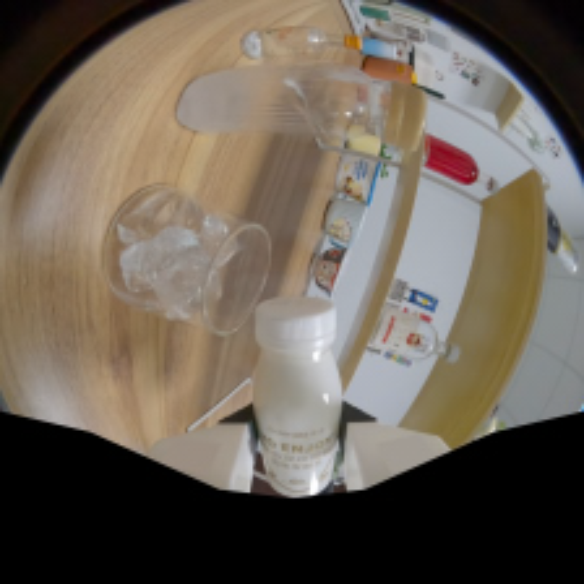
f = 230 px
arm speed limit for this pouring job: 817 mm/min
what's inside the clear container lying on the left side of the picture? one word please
ice

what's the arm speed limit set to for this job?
the arm speed limit is 817 mm/min.

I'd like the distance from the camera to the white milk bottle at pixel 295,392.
The camera is 8.9 cm from the white milk bottle at pixel 295,392.

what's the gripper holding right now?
it's holding a white bottle with a white lid.

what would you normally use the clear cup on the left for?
it's normally used for holding drinks.

